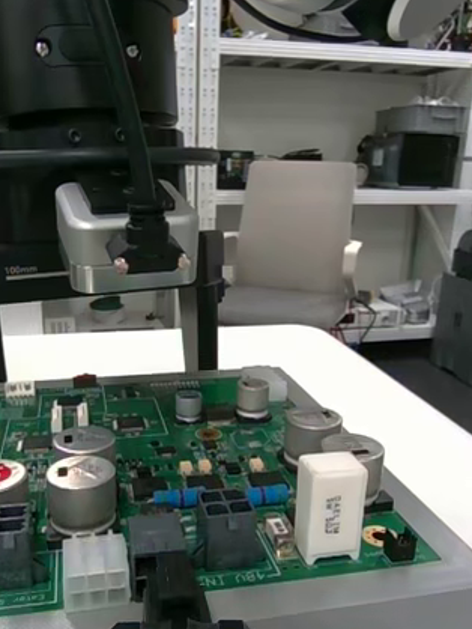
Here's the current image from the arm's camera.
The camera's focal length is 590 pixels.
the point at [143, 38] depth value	0.251 m
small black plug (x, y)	[161, 554]
